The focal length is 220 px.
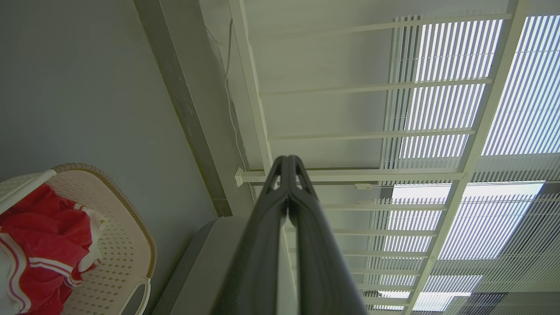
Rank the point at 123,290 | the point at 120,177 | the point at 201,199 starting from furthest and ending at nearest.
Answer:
the point at 201,199 → the point at 120,177 → the point at 123,290

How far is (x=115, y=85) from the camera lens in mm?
507

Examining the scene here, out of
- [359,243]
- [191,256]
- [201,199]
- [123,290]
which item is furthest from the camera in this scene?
[359,243]

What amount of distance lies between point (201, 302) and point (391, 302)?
4.934 feet

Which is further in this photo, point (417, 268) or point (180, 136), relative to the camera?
point (417, 268)

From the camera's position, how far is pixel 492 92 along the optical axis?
0.681m

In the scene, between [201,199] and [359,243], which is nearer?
[201,199]

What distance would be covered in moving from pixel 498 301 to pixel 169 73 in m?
2.621

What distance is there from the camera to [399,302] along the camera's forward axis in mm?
1417

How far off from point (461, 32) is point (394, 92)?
289 millimetres

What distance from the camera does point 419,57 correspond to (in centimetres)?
78.1

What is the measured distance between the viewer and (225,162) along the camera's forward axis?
925 mm

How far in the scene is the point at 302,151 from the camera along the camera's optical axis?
1.145 metres

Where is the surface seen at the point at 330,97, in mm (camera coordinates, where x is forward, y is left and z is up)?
(1001, -244, 249)

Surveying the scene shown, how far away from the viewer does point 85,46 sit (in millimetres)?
435

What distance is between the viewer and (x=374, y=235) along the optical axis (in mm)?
1150

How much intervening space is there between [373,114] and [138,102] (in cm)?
94.1

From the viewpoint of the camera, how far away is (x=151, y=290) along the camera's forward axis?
571 millimetres

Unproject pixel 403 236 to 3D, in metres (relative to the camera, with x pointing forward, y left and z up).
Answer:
(1.162, -0.692, -0.481)

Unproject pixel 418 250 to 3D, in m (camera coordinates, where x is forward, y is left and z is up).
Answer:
(1.199, -0.809, -0.582)

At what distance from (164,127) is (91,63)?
0.837ft

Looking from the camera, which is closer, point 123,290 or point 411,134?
point 123,290

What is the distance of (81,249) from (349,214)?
1122 millimetres
